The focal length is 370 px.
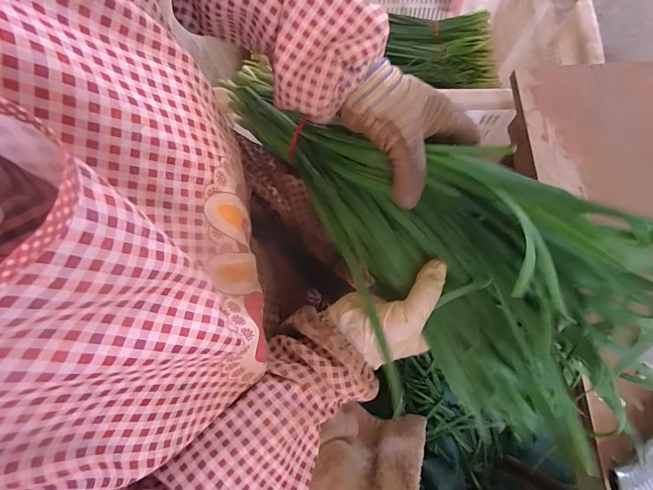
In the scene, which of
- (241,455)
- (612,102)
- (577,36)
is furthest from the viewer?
(577,36)

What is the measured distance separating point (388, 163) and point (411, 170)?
0.032 meters

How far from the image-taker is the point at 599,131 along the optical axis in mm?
428

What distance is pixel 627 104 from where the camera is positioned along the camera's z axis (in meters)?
0.423

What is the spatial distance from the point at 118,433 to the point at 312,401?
127 millimetres

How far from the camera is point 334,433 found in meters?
0.382

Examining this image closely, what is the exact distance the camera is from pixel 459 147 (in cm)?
27.5

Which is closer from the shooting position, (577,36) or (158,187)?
(158,187)

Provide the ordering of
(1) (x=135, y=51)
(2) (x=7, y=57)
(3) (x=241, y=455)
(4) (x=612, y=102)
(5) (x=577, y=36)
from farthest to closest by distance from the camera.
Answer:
(5) (x=577, y=36) → (4) (x=612, y=102) → (3) (x=241, y=455) → (1) (x=135, y=51) → (2) (x=7, y=57)

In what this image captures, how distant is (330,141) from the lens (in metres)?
0.342

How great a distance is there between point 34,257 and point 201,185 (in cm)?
11.6

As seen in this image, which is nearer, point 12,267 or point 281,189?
point 12,267

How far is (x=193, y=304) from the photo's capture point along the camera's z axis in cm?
19.8

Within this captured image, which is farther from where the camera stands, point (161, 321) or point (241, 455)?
point (241, 455)

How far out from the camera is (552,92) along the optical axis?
436 mm

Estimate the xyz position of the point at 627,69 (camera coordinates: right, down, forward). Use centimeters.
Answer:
(38.4, -22.3, 43.7)

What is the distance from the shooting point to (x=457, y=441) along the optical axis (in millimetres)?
627

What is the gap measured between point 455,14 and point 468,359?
0.871 meters

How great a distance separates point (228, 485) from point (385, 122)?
0.889 feet

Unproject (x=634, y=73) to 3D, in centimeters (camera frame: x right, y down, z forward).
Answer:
(38.9, -21.5, 43.1)

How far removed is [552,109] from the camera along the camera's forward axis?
43.3cm

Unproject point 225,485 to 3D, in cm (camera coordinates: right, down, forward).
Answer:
(-6.4, 15.6, 24.1)

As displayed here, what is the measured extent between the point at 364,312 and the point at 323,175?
13.9 centimetres
